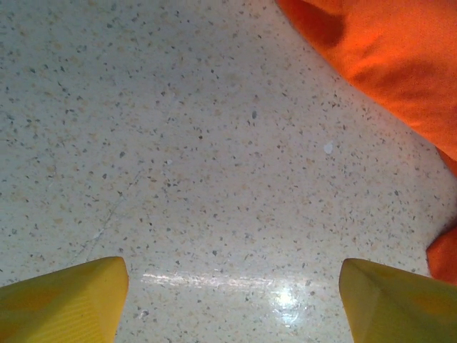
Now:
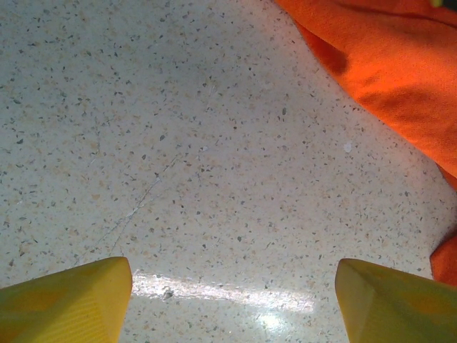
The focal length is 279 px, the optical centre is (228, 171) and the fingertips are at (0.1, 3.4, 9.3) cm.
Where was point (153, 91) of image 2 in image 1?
[107, 105]
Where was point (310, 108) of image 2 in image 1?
[283, 109]
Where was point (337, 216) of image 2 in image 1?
[320, 222]
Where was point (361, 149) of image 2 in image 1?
[344, 149]
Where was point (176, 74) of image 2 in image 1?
[131, 85]
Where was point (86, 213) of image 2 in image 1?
[50, 238]
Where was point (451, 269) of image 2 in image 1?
[451, 264]
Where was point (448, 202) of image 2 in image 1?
[444, 198]
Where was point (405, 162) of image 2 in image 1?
[394, 159]
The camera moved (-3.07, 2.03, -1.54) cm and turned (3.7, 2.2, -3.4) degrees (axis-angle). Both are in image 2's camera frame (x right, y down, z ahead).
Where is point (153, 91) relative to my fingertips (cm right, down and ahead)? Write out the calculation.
In image 1: (107, 105)
Lens distortion: small
Corrected for the turn = (107, 105) rotated by (-3.7, -2.2, 3.4) degrees = (100, 115)
Parallax in x = 100 - 153 = -53 px
Pixels from centre = 100 - 228 = -128 px
Depth = (focal length * move right - pixels from centre * move ahead) / parallax = (279 * (-3.07) - (-128) * (-1.54)) / (-53) = (-856.53 - 197.12) / (-53) = -1053.65 / (-53) = 19.9 cm
Right of the camera = (x - centre x) * depth / focal length = (153 - 228) * 19.9 / 279 = -5.3 cm
Down from the camera = (y - centre y) * depth / focal length = (91 - 171) * 19.9 / 279 = -5.7 cm
Offset = (right, down, depth) - fingertips = (-5.3, -5.7, 19.9) - (0.1, 3.4, 9.3) = (-5.4, -9.1, 10.6) cm
Between the fingers? no
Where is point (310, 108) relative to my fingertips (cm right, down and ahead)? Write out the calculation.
In image 1: (283, 109)
Lens distortion: small
Corrected for the turn = (283, 109) rotated by (-3.7, -2.2, 3.4) degrees = (274, 131)
Parallax in x = 274 - 310 = -36 px
Pixels from centre = 274 - 228 = 46 px
Depth = (focal length * move right - pixels from centre * move ahead) / parallax = (279 * (-3.07) - 46 * (-1.54)) / (-36) = (-856.53 - (-70.84)) / (-36) = -785.69 / (-36) = 21.8 cm
Right of the camera = (x - centre x) * depth / focal length = (310 - 228) * 21.8 / 279 = 6.4 cm
Down from the camera = (y - centre y) * depth / focal length = (108 - 171) * 21.8 / 279 = -4.9 cm
Offset = (right, down, depth) - fingertips = (6.4, -4.9, 21.8) - (0.1, 3.4, 9.3) = (6.3, -8.3, 12.5) cm
Between the fingers? no
